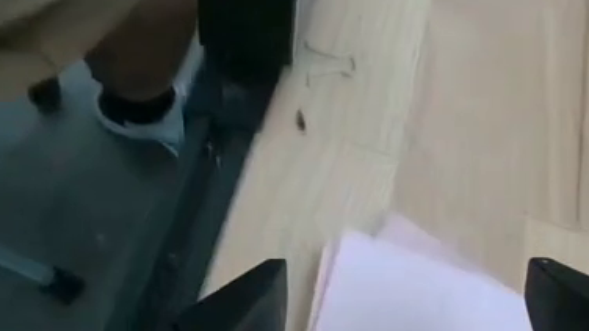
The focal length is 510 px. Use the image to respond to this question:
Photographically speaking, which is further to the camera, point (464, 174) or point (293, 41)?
point (464, 174)

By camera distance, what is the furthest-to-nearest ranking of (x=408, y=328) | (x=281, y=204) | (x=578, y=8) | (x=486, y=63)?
(x=578, y=8) > (x=486, y=63) > (x=281, y=204) > (x=408, y=328)

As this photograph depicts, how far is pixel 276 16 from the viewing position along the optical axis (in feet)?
0.45

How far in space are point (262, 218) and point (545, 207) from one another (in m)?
0.10

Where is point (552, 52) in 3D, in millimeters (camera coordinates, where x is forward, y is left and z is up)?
(197, -105, 46)

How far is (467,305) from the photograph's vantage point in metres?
0.14

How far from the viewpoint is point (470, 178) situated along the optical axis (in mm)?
168

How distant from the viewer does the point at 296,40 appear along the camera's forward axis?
0.16 metres

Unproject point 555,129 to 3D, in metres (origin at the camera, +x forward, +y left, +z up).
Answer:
(0.182, -0.099, 0.014)

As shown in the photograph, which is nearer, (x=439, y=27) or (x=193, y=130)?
(x=193, y=130)

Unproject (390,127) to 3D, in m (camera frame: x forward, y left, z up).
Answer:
(0.171, -0.033, 0.013)

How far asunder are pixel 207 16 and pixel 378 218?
0.254 feet

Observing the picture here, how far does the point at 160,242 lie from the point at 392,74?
96mm

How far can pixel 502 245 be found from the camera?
0.16 m

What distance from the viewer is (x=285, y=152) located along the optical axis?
16.2cm

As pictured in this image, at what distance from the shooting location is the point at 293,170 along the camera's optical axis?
0.16 metres

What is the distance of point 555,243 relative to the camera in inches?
6.42

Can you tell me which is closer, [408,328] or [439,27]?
[408,328]

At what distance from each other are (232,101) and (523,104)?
0.11m

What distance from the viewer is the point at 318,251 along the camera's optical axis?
0.15 meters

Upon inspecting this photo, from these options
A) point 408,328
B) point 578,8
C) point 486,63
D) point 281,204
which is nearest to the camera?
point 408,328

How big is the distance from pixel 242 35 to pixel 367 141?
52 millimetres

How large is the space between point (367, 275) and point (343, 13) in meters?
0.10
